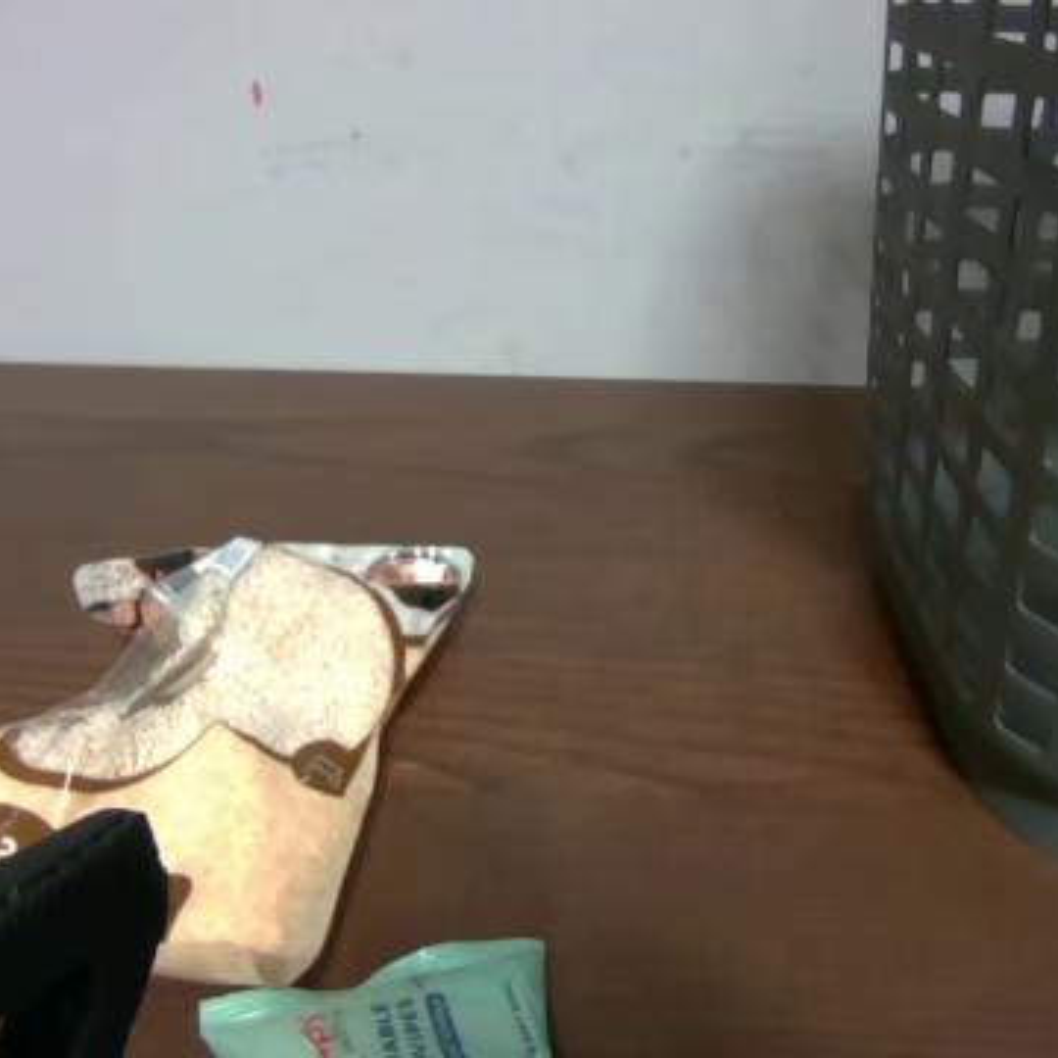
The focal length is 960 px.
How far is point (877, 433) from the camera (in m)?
0.405
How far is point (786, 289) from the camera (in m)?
0.579
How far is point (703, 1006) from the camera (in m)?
0.260
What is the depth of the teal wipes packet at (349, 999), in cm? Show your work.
True size ~ 8.2 cm
Edge pixels: (207, 999), (542, 999)
Size in the image = 542 - 207 = 335 px
Depth = focal length * true size / size in the image = 960 * 8.2 / 335 = 23.5 cm
